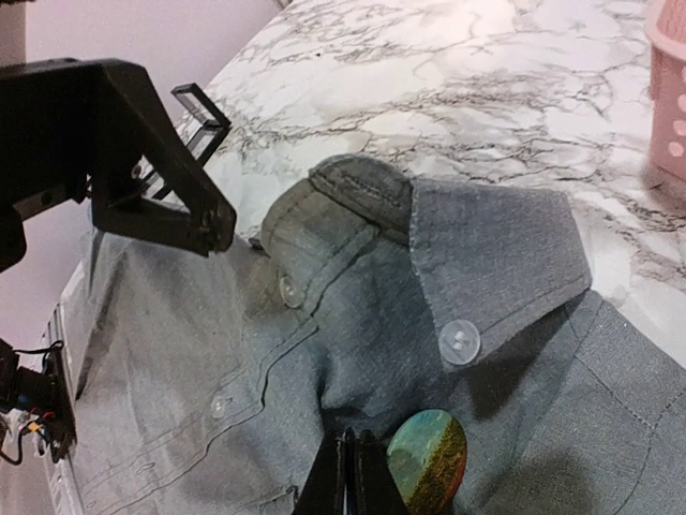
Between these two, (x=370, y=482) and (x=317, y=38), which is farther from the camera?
(x=317, y=38)

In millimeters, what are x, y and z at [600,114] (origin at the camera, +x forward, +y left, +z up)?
(175, -157, 87)

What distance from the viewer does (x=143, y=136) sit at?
0.100 m

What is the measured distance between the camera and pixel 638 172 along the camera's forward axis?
5.87 inches

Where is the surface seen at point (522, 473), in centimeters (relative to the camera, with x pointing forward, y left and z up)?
(11.7, -7.2, -8.8)

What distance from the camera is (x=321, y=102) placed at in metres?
0.325

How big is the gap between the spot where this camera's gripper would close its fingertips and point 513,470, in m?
0.080

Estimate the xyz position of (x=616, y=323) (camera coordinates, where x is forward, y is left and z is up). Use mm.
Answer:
(127, -119, -29)

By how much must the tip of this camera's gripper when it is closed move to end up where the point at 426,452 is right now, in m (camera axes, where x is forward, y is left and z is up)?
(0.030, -0.030, -0.022)

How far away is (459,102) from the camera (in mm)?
237

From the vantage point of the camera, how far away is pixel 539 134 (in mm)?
192

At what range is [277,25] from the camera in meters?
0.540

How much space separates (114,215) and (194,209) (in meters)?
0.046

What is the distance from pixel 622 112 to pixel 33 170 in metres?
0.296

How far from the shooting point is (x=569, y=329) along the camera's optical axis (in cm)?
13.7

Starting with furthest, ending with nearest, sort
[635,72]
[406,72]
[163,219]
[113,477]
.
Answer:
[406,72], [113,477], [635,72], [163,219]

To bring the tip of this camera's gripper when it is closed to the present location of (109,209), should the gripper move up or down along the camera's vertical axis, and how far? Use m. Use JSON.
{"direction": "up", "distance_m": 0.070}

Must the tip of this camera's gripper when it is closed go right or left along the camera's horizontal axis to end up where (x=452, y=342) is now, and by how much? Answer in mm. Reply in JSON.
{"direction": "right", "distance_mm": 29}

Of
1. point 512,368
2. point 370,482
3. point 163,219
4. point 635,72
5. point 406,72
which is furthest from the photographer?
point 406,72

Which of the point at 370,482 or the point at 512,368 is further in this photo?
the point at 512,368

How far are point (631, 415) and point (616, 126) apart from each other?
0.160m

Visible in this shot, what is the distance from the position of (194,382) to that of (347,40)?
1.235 ft

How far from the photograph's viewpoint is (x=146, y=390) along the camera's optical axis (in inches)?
8.58

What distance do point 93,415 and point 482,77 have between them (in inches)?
15.83

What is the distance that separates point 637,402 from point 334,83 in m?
0.345

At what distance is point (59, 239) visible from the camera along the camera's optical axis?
0.494m

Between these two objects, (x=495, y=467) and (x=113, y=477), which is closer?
(x=495, y=467)
